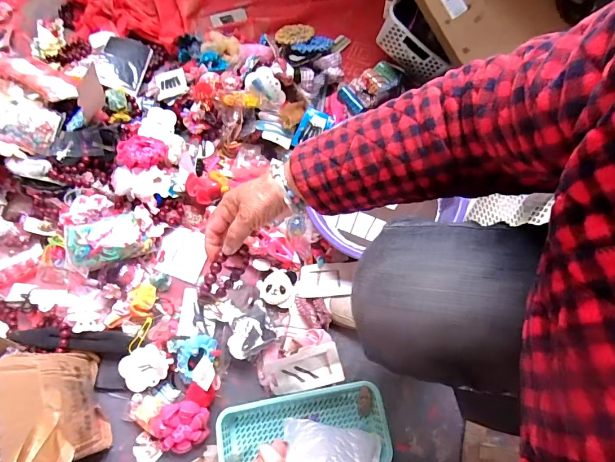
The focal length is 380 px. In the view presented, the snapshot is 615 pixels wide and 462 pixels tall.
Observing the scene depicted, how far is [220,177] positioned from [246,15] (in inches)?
18.95

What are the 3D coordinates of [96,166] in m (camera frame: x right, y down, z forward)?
(-0.425, -0.130, 0.770)

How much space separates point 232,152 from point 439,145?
558mm

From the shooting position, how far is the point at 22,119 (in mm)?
748

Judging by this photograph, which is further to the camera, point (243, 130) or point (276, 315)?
point (243, 130)

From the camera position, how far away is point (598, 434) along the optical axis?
0.572 feet

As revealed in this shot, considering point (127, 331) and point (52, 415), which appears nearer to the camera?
point (52, 415)

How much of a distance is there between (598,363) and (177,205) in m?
0.718

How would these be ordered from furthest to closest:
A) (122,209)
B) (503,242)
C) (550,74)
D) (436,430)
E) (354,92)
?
(354,92) > (122,209) > (436,430) > (503,242) > (550,74)

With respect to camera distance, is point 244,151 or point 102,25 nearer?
point 244,151

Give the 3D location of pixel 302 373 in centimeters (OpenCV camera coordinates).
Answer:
(-0.8, 24.1, 64.8)

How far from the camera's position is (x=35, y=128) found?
0.747 metres

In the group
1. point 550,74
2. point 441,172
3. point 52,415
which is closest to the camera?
point 550,74

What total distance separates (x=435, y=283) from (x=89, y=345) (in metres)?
0.625

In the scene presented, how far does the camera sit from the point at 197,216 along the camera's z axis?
0.779m

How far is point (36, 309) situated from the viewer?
27.74 inches

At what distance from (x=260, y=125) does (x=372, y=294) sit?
0.587 metres

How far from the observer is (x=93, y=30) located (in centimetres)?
92.1

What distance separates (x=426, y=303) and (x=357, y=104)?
66.9 cm

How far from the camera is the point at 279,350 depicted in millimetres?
675

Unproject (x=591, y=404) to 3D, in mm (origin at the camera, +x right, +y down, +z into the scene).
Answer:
(133, 81, 180)

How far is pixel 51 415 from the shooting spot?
47.9 centimetres

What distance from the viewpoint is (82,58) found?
891 millimetres
